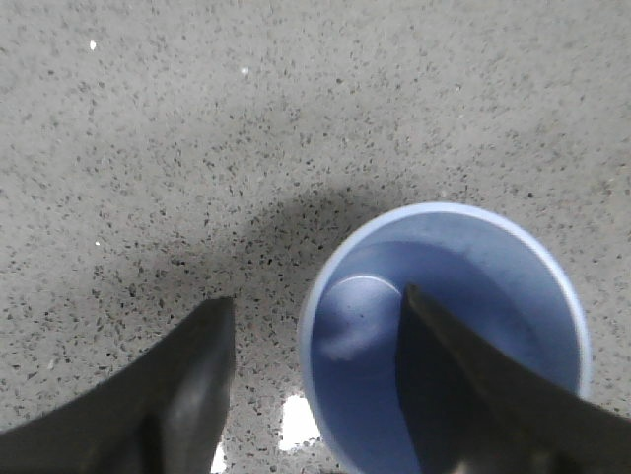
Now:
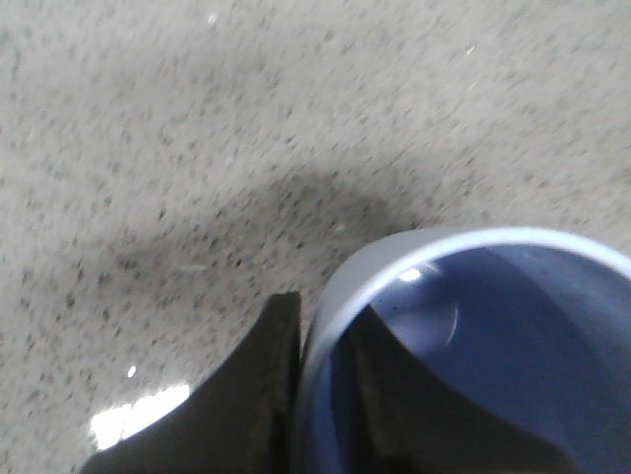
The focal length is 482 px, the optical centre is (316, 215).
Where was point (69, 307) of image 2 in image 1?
[131, 297]
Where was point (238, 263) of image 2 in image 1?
[269, 261]
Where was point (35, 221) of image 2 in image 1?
[104, 229]
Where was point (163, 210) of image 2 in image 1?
[207, 219]
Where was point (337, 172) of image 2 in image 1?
[350, 187]
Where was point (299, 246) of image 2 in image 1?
[320, 248]
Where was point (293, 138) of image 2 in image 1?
[312, 161]
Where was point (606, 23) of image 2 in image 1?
[574, 62]
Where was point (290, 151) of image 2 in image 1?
[310, 171]
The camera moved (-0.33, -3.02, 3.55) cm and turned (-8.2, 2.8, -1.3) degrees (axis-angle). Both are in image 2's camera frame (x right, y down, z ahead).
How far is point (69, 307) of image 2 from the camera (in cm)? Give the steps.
Same point in image 1: (131, 297)
Lens distortion: small
With the camera's turn undone = (131, 297) rotated by (8.2, -2.8, 1.3) degrees = (105, 224)
Parallax in y = 224 − 307 = -83 px
Pixels from centre = 224 − 215 = 9 px
Depth = (focal length × move down − pixels from centre × move ahead) ÷ parallax = (482 × (-3.02) − 9 × 3.55) ÷ (-83) = (-1455.64 − 31.95) ÷ (-83) = -1487.59 ÷ (-83) = 17.9 cm
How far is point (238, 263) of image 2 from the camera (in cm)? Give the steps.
Same point in image 1: (269, 261)
Lens distortion: small
With the camera's turn undone = (269, 261) rotated by (8.2, -2.8, 1.3) degrees = (245, 191)
Parallax in y = 191 − 263 = -72 px
Pixels from centre = 191 − 215 = -24 px
Depth = (focal length × move down − pixels from centre × move ahead) ÷ parallax = (482 × (-3.02) − (-24) × 3.55) ÷ (-72) = (-1455.64 − (-85.2)) ÷ (-72) = -1370.44 ÷ (-72) = 19.0 cm
